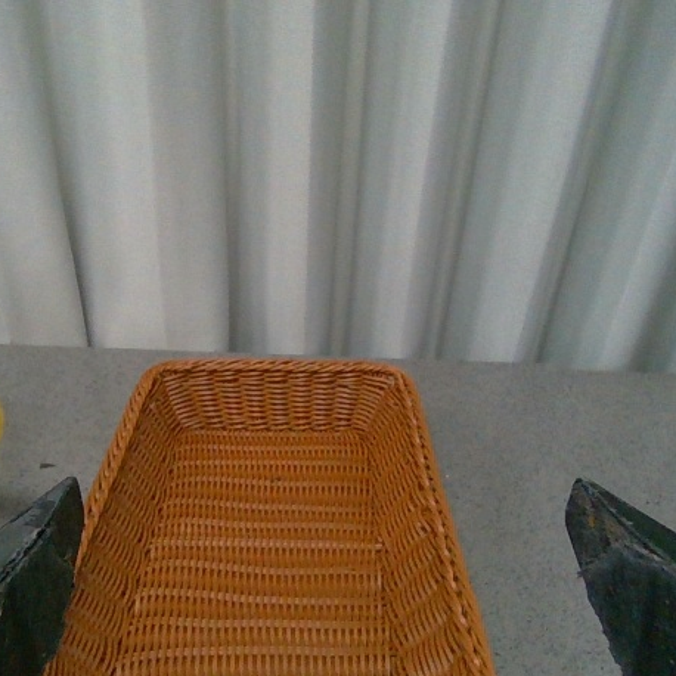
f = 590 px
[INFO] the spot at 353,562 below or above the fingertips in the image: Below
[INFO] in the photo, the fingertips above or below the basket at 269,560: Above
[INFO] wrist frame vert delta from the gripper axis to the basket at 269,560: Down 27 cm
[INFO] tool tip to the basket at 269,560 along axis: 22 cm
